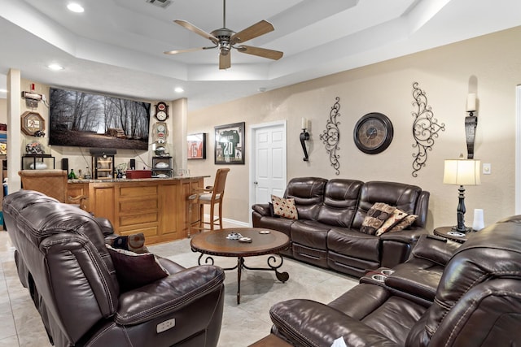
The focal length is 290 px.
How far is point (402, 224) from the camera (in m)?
3.248
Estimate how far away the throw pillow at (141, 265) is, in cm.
149.4
